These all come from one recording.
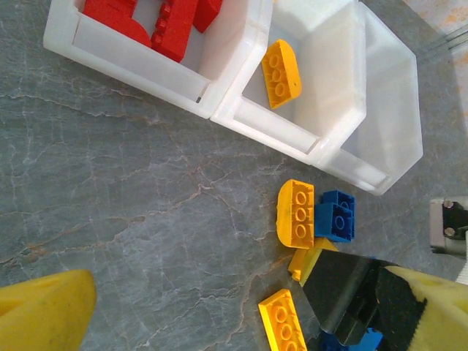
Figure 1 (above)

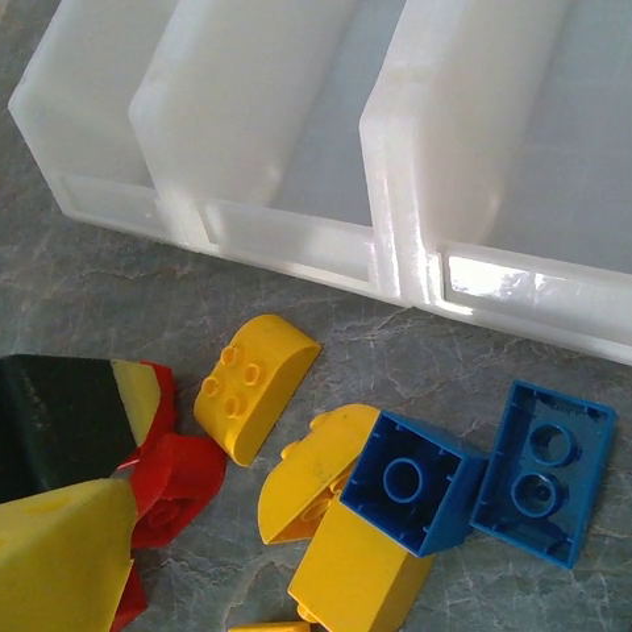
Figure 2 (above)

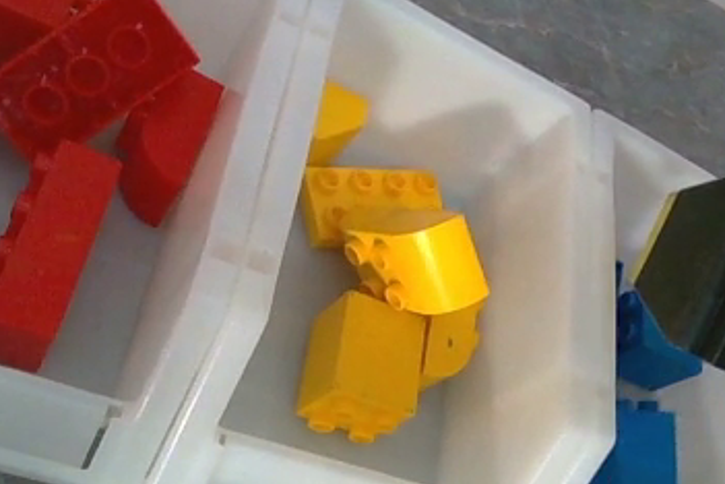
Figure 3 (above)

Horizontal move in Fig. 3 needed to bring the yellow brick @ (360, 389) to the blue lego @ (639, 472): right.
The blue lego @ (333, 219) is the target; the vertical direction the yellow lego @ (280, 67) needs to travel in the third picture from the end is down.
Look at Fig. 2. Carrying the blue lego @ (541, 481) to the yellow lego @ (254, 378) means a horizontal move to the left in the frame.
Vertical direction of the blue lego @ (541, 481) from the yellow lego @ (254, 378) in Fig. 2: down
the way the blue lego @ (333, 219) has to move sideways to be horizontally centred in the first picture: left.
